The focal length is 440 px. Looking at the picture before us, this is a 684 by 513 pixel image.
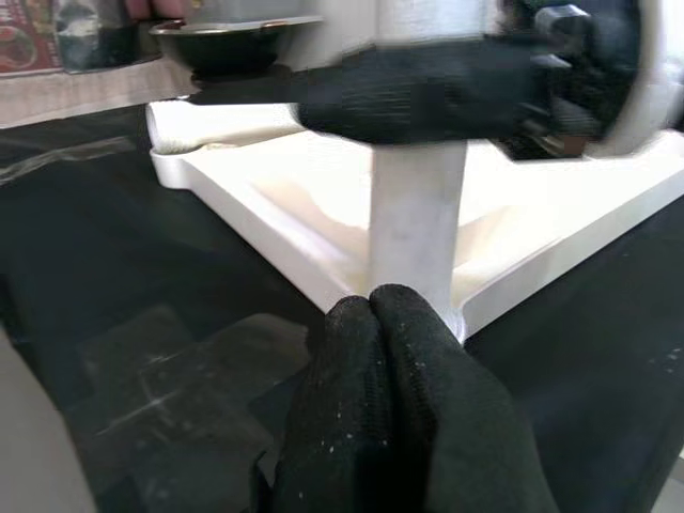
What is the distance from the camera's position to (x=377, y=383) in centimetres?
6.6

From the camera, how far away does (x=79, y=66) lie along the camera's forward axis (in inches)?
35.94

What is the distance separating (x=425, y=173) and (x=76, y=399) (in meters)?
0.184

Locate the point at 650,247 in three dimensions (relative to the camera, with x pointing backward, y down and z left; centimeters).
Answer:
(-30.3, -1.1, -20.8)

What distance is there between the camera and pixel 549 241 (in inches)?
9.95

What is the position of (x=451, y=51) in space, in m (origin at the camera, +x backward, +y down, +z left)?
(-0.114, -0.056, -0.026)

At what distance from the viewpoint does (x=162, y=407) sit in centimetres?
19.1

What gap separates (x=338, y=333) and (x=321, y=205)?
9.41 inches

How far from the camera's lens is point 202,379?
204 millimetres

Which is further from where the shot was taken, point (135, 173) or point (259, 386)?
point (135, 173)

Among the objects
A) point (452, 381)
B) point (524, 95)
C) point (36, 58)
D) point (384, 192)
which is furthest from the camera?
point (36, 58)

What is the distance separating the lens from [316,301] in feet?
0.819

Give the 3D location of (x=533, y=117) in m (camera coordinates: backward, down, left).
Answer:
(-0.120, -0.040, -0.050)

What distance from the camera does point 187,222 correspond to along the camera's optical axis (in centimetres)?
33.3

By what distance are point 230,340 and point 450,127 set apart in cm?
16.1

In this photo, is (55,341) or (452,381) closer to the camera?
(452,381)

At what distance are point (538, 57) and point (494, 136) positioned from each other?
0.022 meters

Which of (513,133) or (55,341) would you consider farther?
(55,341)

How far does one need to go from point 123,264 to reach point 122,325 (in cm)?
6.5

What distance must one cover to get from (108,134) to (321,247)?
420 mm

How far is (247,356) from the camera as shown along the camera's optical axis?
0.217 m

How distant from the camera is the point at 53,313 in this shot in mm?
246

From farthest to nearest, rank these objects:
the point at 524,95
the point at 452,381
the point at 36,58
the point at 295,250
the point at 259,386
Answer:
the point at 36,58 → the point at 295,250 → the point at 259,386 → the point at 524,95 → the point at 452,381
